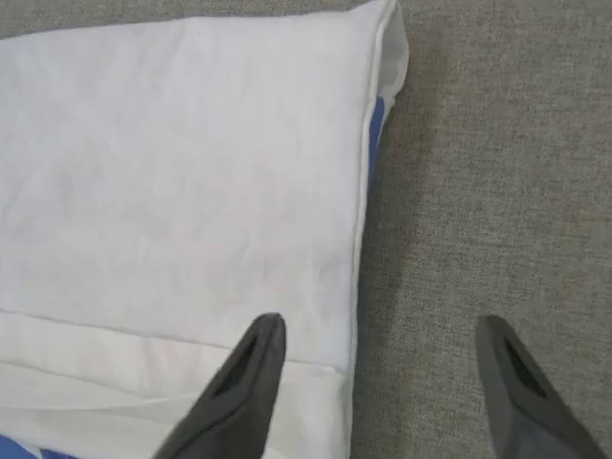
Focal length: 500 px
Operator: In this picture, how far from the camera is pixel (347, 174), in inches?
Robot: 6.5 inches
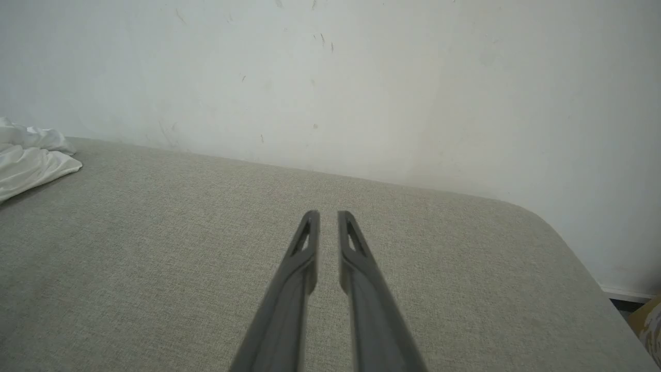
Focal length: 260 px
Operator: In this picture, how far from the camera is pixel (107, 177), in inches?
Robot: 15.0 inches
